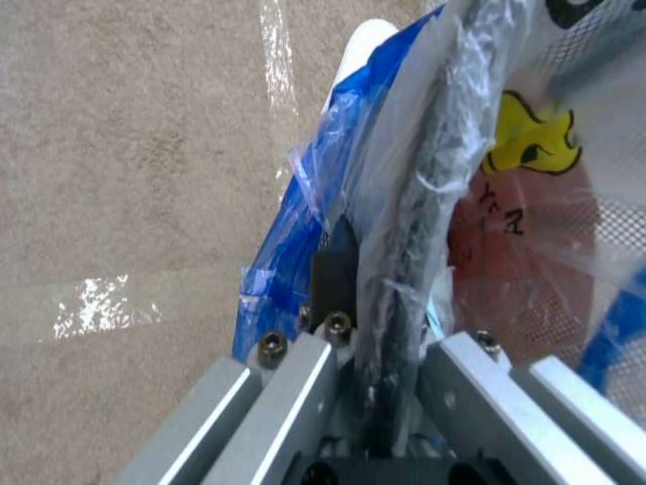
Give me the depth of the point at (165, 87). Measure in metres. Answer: approximately 0.402 metres
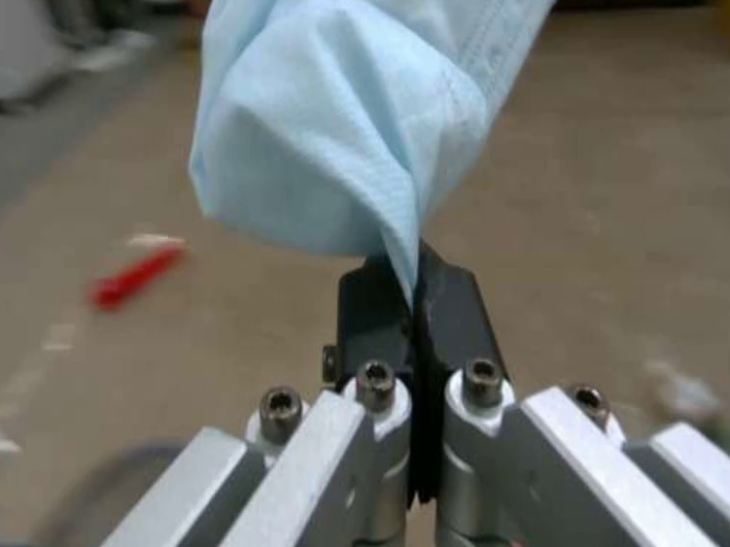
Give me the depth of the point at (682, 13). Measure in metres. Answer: approximately 1.779 metres
